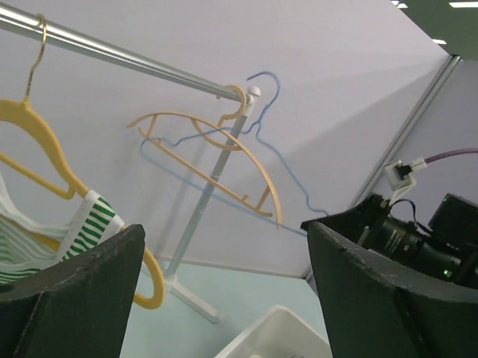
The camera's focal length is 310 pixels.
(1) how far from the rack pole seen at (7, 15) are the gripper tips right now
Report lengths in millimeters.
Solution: 260 millimetres
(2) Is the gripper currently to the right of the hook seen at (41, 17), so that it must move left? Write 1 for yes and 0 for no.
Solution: 1
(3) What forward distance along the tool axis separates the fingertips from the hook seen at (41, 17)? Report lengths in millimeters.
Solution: 212 millimetres
